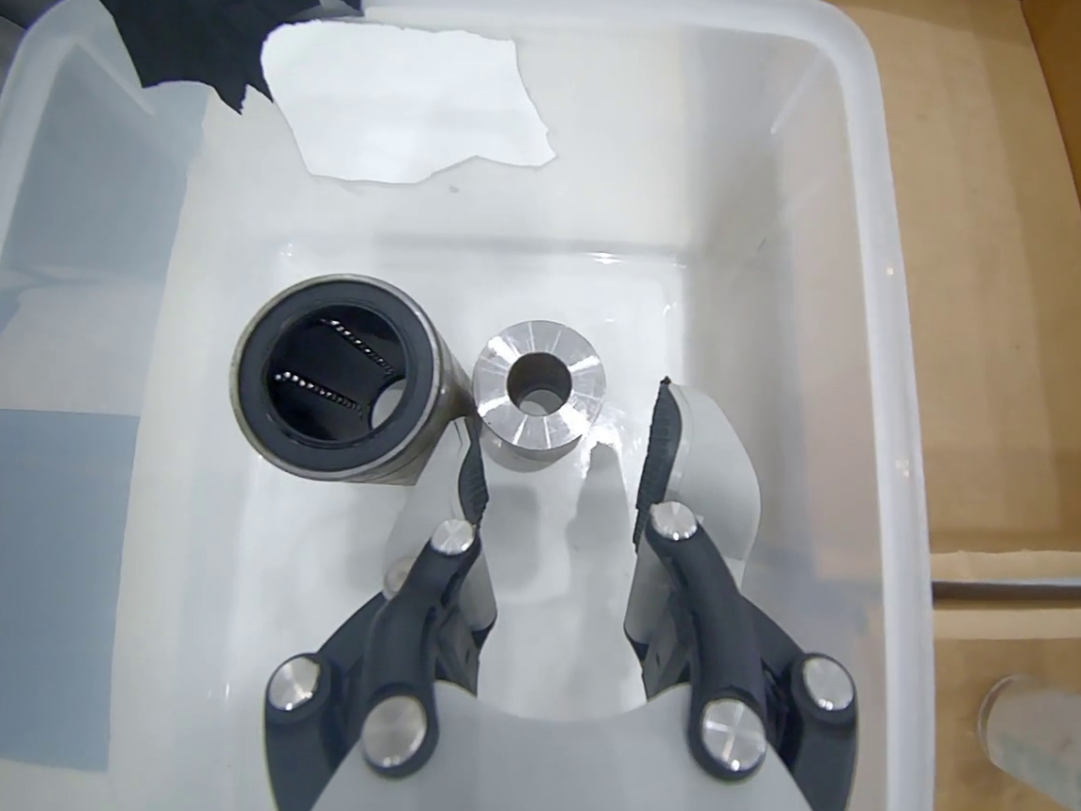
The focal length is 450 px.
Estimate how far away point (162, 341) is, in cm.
16.9
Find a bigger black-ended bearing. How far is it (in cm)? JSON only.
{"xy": [346, 382], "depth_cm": 14.3}
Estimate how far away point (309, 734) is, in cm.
6.2
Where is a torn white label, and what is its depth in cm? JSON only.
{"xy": [375, 102], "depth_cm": 12.1}
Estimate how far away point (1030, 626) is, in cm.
10.9
